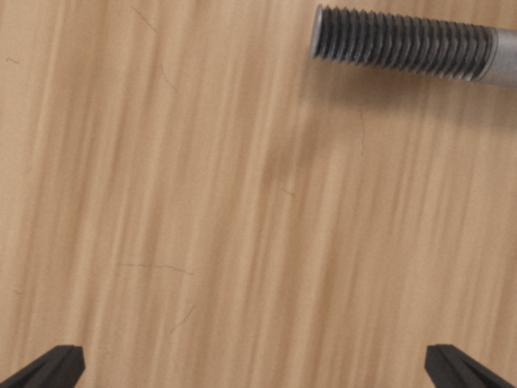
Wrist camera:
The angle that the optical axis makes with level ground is 89 deg.
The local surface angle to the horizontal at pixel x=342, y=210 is 0 deg.
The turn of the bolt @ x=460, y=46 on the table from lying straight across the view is 8 deg.
